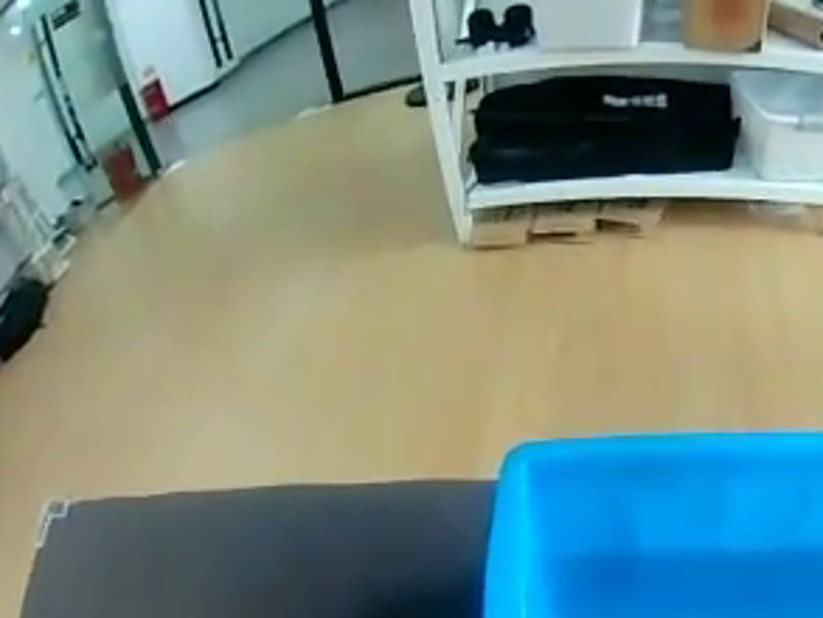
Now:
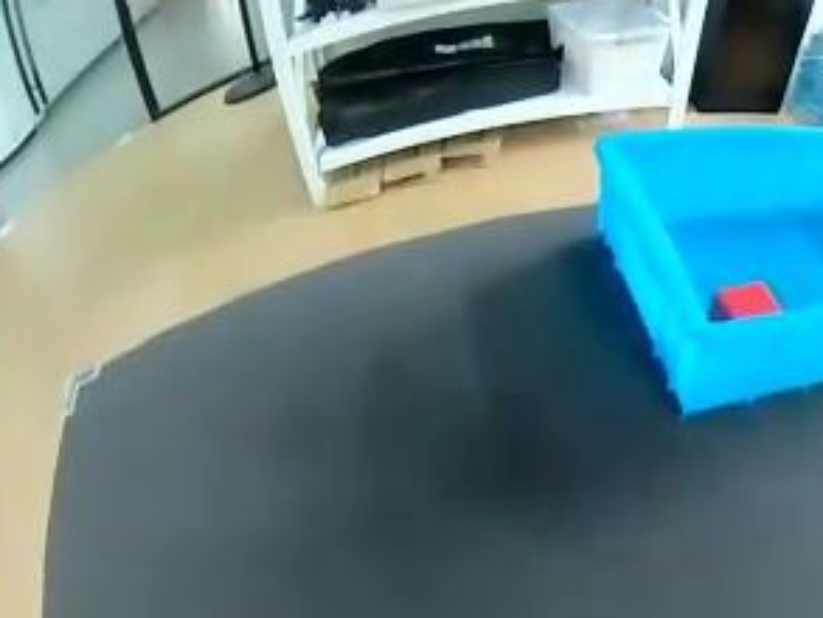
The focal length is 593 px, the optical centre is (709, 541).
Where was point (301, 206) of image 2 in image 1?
[448, 239]
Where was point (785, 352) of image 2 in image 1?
out of view
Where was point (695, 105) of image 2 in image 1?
out of view
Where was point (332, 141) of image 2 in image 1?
[484, 179]
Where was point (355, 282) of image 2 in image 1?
[269, 539]
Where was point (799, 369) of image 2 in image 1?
out of view
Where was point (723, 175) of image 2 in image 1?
[756, 508]
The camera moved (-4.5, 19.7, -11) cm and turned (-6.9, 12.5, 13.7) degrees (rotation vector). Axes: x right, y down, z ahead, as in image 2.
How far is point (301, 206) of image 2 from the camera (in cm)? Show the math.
In image 1: (448, 239)
Lens distortion: too large to triangulate
Estimated depth ~ 119.8 cm
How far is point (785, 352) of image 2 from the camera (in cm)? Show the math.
In image 1: out of view, so can't triangulate
Estimated depth ~ 27.1 cm
